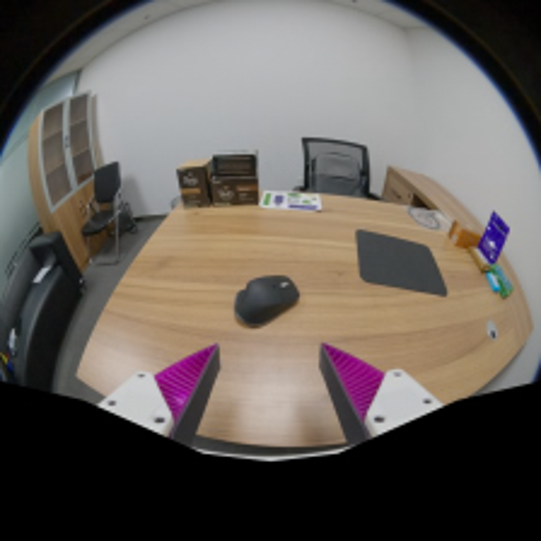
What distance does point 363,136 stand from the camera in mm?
1402

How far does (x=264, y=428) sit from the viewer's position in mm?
218

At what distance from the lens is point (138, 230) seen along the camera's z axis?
194.5 cm

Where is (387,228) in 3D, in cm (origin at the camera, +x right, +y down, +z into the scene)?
(36.3, -12.8, 57.7)

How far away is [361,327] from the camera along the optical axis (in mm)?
335

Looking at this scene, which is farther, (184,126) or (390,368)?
(184,126)

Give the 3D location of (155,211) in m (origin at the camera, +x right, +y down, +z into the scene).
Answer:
(-1.255, -0.636, 2.002)

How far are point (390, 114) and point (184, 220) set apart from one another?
1.848m

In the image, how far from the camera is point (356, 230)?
21.87 inches

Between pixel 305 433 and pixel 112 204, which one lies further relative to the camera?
pixel 112 204

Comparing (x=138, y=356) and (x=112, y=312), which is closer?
(x=138, y=356)

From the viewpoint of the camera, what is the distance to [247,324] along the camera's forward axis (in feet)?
1.125

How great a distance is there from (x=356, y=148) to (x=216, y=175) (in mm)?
953

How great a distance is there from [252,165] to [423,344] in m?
0.622

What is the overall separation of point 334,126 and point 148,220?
213.2cm

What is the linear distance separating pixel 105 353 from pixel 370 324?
1.615 feet

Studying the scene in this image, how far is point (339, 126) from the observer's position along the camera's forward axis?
1.381 metres

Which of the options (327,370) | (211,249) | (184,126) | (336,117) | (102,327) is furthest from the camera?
(184,126)

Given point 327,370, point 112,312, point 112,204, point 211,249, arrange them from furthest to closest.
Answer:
1. point 112,204
2. point 211,249
3. point 112,312
4. point 327,370

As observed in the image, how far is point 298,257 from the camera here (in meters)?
0.468

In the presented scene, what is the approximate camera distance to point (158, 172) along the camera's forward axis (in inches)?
67.09

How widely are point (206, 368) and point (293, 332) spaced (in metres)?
0.232

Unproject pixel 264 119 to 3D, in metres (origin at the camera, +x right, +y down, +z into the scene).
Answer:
(-0.052, -1.216, 1.398)
